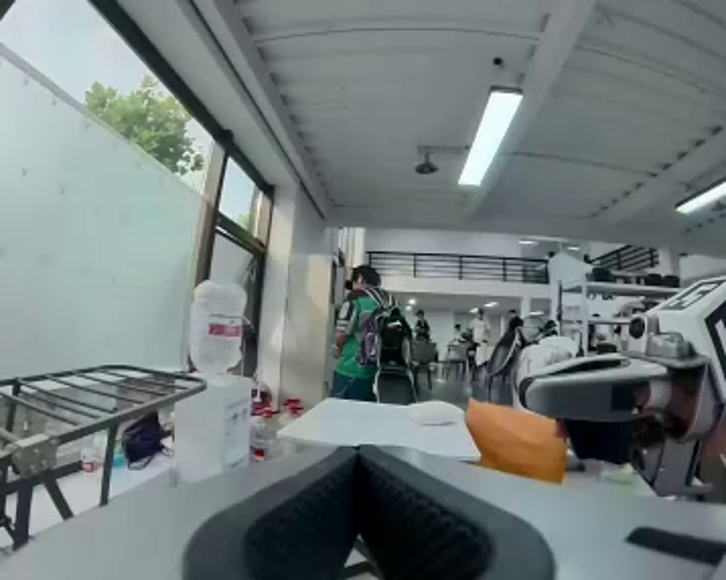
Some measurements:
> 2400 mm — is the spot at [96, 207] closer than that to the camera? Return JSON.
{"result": true}
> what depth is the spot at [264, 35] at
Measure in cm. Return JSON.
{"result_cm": 152.7}
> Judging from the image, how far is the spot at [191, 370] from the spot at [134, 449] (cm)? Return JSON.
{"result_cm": 67.8}
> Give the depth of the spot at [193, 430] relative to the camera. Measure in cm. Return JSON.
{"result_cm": 125.1}
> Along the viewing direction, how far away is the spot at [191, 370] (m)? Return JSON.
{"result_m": 1.803}
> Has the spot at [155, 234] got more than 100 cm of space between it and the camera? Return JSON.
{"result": true}
